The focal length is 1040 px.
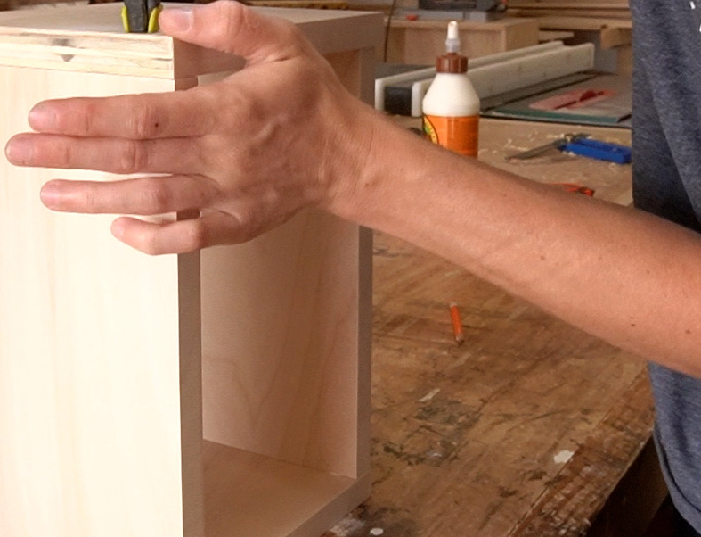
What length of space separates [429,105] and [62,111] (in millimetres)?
1212

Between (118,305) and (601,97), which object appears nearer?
(118,305)

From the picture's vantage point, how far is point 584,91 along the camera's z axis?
2686 millimetres

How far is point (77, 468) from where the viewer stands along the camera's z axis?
75 cm

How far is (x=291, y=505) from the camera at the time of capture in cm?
87

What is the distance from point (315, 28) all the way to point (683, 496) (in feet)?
1.66

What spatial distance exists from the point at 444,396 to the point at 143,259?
0.51 m

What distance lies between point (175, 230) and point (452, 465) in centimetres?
45

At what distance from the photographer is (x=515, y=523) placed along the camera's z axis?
87 cm

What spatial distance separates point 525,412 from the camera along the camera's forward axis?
107 cm

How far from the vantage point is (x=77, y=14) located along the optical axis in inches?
31.9

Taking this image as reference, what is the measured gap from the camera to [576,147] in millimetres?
2049

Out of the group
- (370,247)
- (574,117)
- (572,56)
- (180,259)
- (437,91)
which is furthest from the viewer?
(572,56)

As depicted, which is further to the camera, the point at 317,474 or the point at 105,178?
the point at 317,474

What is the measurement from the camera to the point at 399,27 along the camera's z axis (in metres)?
3.66

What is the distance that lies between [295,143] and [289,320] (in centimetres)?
29

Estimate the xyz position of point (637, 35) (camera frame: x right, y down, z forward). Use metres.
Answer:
(0.23, -0.18, 0.83)

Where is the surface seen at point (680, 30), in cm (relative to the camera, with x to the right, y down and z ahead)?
(25, -18, 80)

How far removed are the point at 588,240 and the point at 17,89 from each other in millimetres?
401

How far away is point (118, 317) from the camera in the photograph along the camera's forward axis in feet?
2.30

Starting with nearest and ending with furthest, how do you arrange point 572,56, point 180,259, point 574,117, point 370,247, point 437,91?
point 180,259, point 370,247, point 437,91, point 574,117, point 572,56

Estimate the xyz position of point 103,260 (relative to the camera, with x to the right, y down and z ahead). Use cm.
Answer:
(-17, -1, 70)

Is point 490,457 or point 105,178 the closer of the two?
point 105,178
